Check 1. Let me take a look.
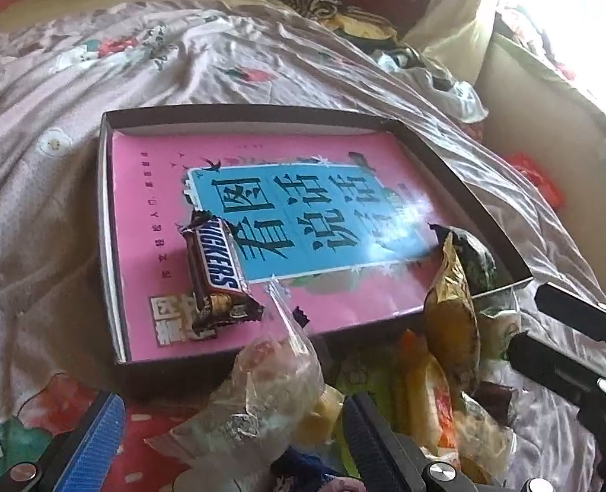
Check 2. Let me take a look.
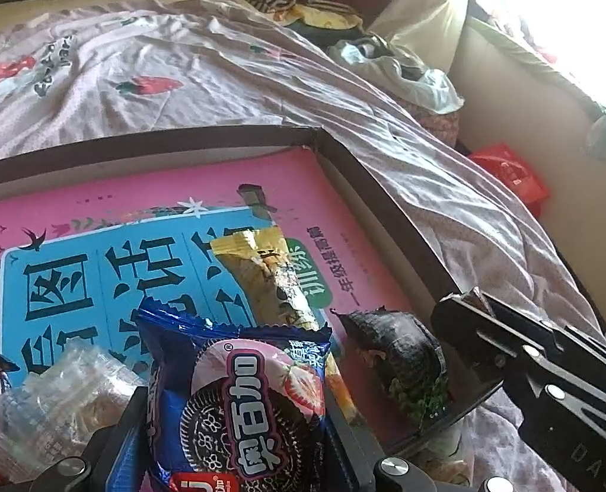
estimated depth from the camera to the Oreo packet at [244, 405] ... 8.9 cm
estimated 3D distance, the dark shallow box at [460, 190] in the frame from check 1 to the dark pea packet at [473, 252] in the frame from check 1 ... 10.3 cm
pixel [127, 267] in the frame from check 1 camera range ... 18.9 cm
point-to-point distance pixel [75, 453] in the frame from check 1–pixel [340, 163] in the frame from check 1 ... 31.0 cm
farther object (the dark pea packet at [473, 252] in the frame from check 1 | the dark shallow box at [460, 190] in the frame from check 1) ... the dark shallow box
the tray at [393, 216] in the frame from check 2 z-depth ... 23.6 cm
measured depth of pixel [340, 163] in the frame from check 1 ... 33.3 cm
